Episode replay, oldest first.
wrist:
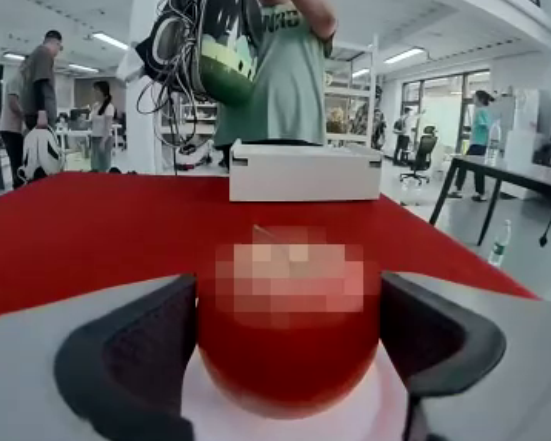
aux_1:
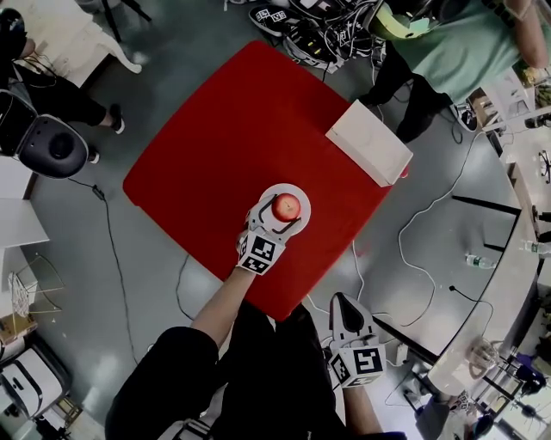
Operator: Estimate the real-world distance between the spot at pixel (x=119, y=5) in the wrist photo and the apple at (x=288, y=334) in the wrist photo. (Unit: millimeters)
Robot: 4429 mm.
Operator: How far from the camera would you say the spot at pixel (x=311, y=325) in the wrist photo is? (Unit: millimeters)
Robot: 72 mm.
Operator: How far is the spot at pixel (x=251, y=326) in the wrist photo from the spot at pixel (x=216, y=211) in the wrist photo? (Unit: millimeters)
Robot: 261 mm.
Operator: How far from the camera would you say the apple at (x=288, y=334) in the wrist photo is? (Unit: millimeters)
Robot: 71 mm.
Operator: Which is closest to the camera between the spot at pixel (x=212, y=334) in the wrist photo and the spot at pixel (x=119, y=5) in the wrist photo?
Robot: The spot at pixel (x=212, y=334) in the wrist photo.
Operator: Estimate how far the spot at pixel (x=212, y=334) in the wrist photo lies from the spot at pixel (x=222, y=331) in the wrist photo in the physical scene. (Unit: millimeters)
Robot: 5 mm.
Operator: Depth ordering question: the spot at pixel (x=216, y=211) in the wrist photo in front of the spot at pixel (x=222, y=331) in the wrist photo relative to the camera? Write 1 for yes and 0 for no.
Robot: 0
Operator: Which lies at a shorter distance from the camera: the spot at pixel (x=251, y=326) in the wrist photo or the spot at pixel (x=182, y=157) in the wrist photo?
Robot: The spot at pixel (x=251, y=326) in the wrist photo.
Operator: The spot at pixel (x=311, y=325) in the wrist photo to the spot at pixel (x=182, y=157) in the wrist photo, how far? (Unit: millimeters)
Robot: 2334 mm.
